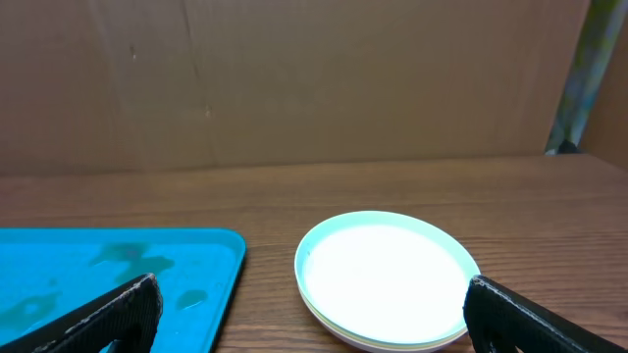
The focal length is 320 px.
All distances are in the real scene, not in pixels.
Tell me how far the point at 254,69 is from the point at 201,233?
11.73 inches

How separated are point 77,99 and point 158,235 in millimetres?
352

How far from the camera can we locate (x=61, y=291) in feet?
1.139

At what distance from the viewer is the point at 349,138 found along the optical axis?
0.607m

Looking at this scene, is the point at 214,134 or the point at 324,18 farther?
the point at 214,134

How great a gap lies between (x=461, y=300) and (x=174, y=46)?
55.4 cm

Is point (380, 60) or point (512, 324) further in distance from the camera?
point (380, 60)

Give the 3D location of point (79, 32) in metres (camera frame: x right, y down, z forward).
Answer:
(-0.384, -0.237, 0.523)

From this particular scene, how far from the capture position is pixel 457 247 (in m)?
0.346

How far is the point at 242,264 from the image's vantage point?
37.5cm

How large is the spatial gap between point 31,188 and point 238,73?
45.2cm

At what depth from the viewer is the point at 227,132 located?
605 mm

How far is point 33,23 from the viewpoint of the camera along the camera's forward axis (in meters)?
0.517

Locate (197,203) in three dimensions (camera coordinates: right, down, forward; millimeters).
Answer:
(-183, 45, 512)

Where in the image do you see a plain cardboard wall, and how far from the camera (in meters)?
[314,79], 0.558 meters

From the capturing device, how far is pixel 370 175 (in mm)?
574

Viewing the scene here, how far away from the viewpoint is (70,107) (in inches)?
22.95

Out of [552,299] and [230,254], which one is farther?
[230,254]
